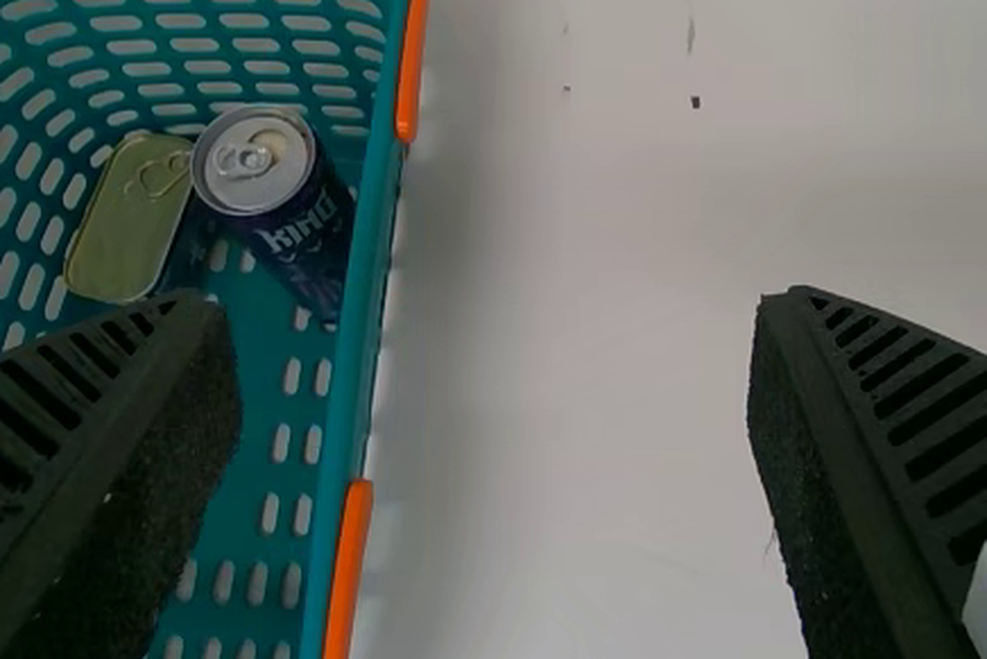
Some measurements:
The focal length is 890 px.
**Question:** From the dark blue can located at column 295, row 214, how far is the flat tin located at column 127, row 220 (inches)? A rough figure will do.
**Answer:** 7 in

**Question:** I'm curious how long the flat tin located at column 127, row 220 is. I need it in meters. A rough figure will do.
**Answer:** 0.10 m

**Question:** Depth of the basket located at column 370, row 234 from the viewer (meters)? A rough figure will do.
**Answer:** 0.31 m

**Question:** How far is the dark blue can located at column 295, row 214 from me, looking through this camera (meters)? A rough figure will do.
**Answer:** 0.38 m

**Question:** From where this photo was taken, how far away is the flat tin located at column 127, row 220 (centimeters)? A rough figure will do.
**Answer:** 49 cm

